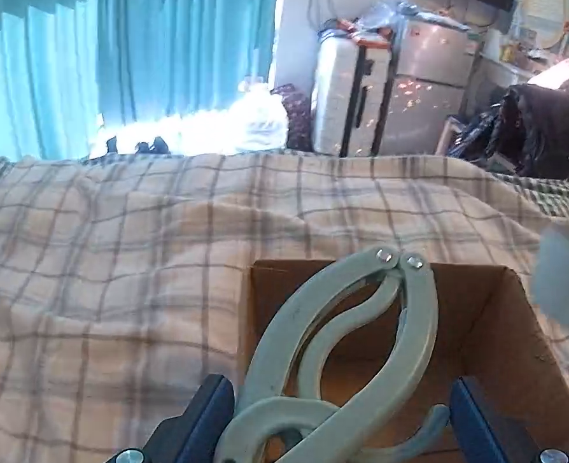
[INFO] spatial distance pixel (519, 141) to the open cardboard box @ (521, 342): 1.25 meters
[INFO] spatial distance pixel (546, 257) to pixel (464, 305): 0.15 meters
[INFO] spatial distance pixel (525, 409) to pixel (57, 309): 0.40 meters
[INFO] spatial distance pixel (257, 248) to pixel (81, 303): 0.19 meters
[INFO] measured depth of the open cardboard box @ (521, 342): 0.22 meters
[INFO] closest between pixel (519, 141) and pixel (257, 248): pixel (257, 248)
